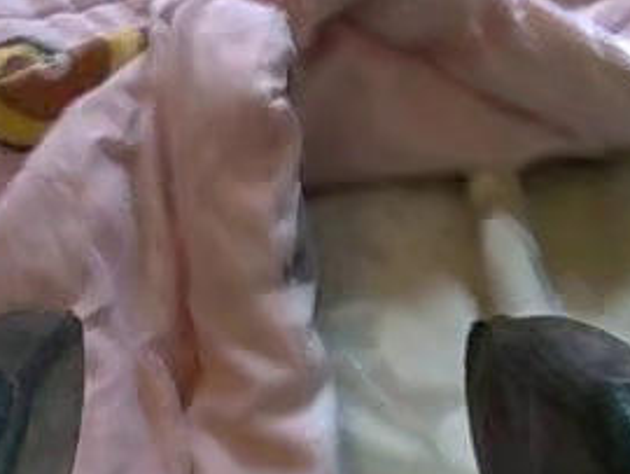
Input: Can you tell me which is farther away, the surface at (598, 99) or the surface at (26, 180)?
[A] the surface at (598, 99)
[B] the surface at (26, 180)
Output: [A]
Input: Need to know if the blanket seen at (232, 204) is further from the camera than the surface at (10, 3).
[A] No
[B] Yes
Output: [A]
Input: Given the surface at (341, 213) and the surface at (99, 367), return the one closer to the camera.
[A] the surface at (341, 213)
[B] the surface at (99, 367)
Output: [B]
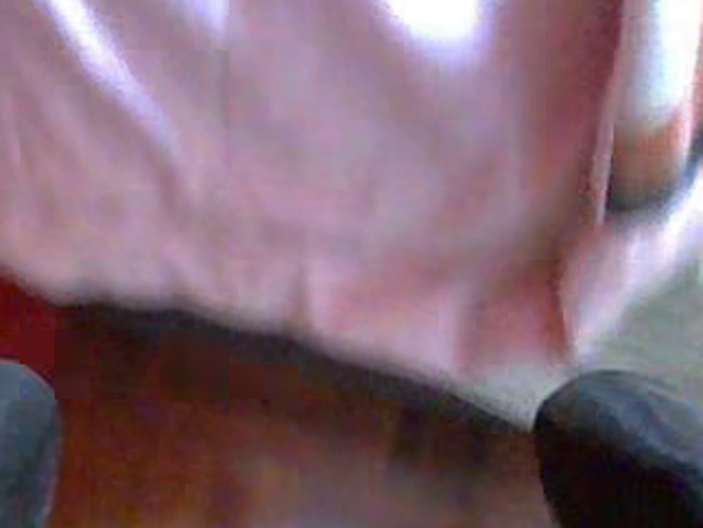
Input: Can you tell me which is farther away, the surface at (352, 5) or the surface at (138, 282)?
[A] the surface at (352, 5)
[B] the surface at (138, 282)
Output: [B]
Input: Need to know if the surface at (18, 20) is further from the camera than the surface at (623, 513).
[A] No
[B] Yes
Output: [B]
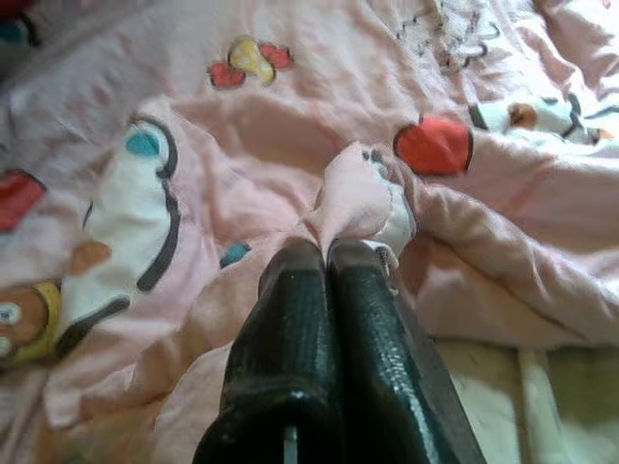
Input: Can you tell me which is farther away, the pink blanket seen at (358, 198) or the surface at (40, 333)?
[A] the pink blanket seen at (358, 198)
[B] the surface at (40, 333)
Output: [B]
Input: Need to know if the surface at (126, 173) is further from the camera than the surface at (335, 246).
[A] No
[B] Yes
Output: [B]
